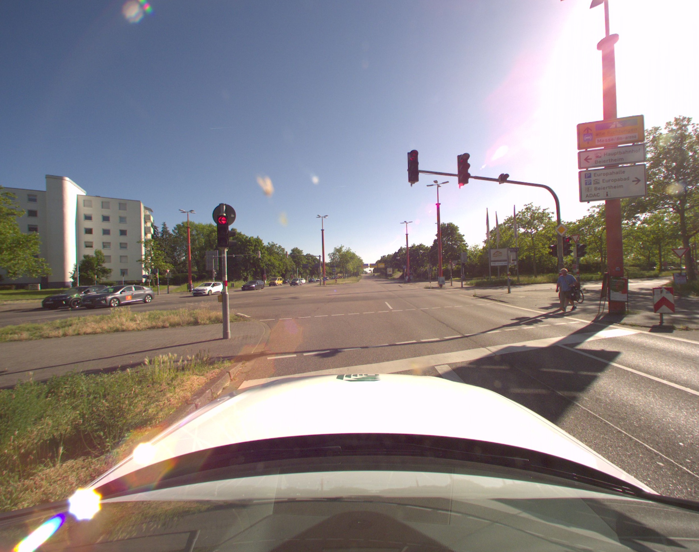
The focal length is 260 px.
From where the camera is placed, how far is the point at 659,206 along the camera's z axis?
2458 cm

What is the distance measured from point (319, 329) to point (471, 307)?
794 centimetres

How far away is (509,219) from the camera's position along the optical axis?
37672 mm

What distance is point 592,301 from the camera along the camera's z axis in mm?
13300

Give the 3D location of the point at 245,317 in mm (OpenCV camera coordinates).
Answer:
(-4131, 1637, 9948)

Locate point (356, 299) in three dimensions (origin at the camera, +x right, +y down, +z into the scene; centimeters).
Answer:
(18, 163, 1765)

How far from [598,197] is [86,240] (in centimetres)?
7620

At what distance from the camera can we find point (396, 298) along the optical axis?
57.0 feet

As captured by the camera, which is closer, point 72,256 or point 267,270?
point 72,256

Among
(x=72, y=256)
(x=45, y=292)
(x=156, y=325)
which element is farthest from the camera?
(x=72, y=256)

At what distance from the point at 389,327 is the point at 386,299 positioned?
9158mm

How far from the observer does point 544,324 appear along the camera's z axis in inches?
311

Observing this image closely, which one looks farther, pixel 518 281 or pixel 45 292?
pixel 45 292

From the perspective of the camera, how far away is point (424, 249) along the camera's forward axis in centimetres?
7204

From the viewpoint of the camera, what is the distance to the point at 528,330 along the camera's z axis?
23.3ft

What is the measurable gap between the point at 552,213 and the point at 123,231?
8134cm

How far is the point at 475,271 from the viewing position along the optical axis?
2597 inches

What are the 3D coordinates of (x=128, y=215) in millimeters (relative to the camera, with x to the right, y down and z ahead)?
(-48320, -12497, 55994)

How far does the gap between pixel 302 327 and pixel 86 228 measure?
69.6 metres

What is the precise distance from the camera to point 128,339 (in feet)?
23.3

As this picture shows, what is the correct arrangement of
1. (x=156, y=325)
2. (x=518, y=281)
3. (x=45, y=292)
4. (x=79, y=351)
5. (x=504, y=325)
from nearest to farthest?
(x=79, y=351) → (x=504, y=325) → (x=156, y=325) → (x=518, y=281) → (x=45, y=292)

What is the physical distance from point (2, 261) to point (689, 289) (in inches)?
2589

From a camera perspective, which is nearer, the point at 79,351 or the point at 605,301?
the point at 79,351
